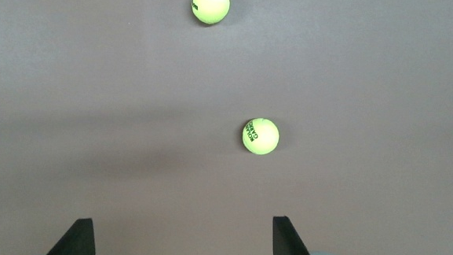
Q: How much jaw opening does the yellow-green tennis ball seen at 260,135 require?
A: about 6.6 cm
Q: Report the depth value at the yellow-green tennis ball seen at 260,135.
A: about 55.3 cm
